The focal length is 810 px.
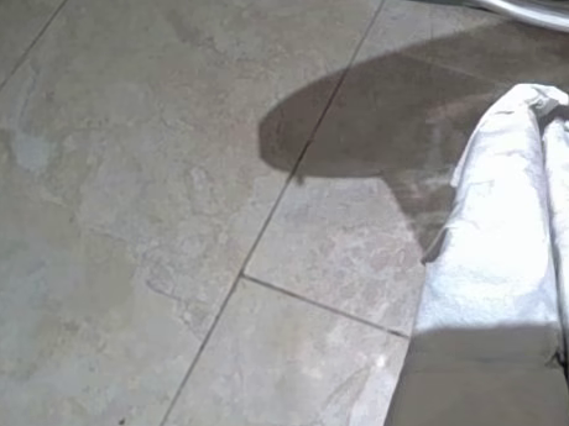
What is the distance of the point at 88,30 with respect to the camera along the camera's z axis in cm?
95.7

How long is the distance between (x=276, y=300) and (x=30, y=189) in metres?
0.28

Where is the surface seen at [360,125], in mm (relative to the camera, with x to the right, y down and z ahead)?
(83, -92, 851)

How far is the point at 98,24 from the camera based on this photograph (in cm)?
95.8

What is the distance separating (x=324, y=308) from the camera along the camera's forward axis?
77.7 centimetres

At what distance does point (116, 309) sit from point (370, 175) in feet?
0.89

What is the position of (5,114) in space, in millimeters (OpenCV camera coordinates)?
(-280, -105, 928)

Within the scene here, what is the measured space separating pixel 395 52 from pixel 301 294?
0.29 metres

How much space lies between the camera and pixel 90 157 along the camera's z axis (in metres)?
0.89

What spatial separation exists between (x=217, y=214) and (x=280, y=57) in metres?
0.19

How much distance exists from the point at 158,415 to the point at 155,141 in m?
0.28

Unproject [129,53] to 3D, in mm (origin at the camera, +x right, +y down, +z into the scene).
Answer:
(-160, -175, 936)

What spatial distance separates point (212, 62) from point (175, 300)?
26.9 centimetres

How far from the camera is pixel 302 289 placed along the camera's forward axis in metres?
0.79

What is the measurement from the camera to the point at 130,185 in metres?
0.87

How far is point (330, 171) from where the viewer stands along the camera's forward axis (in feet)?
2.74

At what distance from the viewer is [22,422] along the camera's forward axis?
790mm

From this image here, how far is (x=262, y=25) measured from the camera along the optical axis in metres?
0.93
